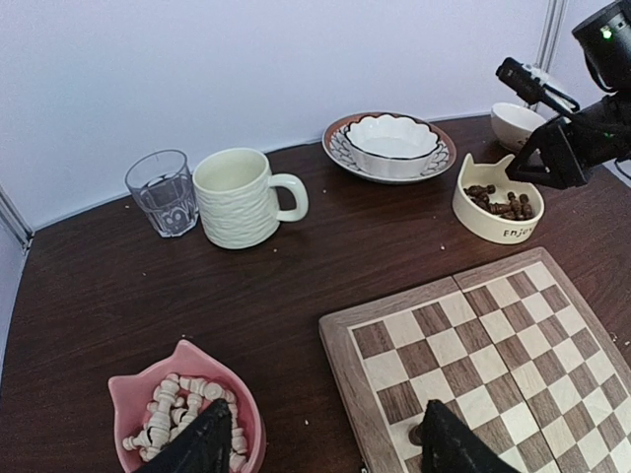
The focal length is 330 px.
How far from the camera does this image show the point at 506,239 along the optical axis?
379 mm

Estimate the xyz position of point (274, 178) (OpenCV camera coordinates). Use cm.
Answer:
(-5.5, -7.4, 36.0)

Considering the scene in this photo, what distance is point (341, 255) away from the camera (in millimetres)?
381

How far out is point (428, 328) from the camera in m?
0.285

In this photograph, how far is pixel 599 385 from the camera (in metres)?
0.225

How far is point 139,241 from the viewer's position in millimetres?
406

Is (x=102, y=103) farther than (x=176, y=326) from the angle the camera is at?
Yes

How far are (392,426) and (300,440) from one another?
0.256 ft

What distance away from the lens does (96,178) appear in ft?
1.512

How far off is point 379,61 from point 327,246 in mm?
360

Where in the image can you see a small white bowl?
(518,122)

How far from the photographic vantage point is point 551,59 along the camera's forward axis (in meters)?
0.603

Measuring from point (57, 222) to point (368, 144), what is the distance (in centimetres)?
54.4

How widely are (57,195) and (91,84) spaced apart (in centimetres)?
20.8

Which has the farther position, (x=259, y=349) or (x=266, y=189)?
(x=266, y=189)

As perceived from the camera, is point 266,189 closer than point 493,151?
Yes

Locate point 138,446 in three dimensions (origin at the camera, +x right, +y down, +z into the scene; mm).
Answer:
(-149, 161, 205)

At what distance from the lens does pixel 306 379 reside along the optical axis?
0.926 ft
